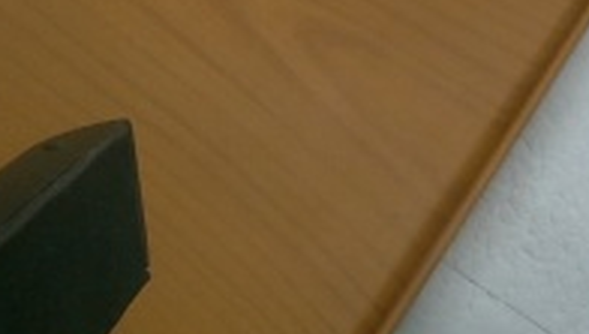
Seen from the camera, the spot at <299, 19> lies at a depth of 8 in.
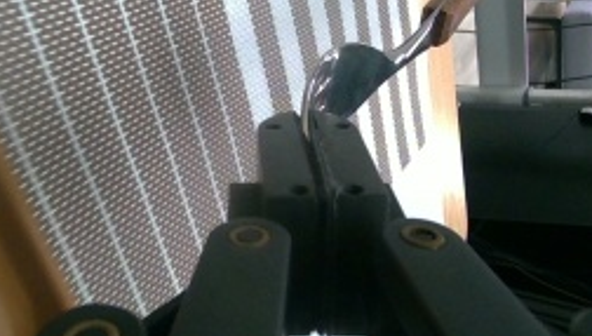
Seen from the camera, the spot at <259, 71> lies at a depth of 7 in.
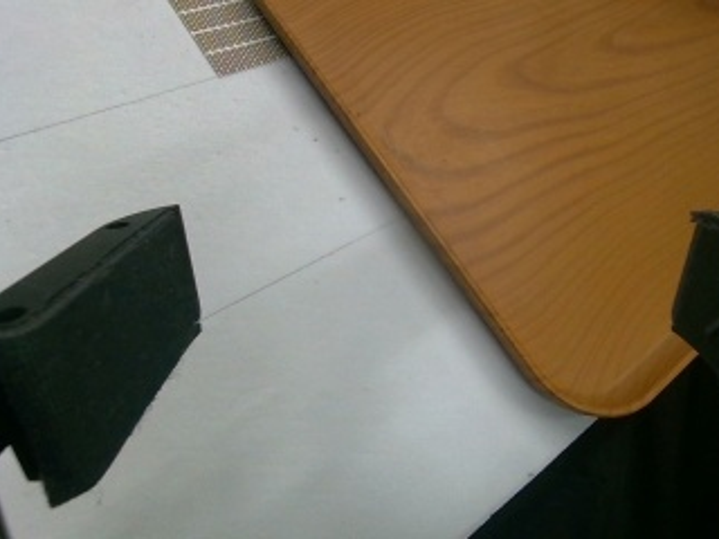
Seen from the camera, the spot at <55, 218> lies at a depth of 7 in.
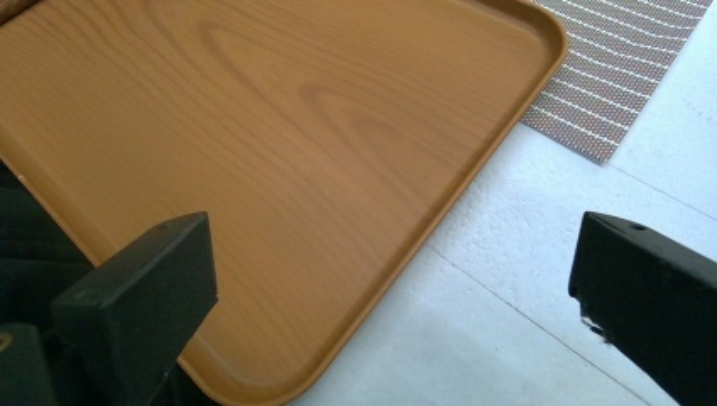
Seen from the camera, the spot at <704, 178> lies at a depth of 7 in.
